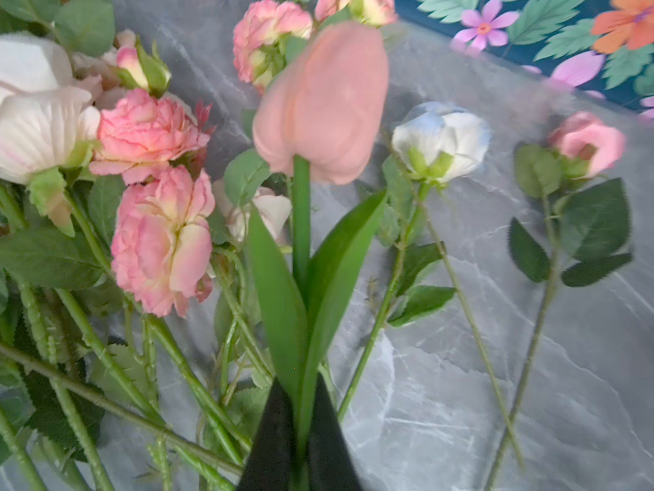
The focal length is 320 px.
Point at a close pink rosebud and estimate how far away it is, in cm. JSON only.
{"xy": [151, 129], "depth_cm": 17.1}
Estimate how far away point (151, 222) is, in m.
0.157
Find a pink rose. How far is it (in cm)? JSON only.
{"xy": [160, 244], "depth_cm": 15.7}
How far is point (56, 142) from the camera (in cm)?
15.8
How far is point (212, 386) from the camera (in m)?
0.206
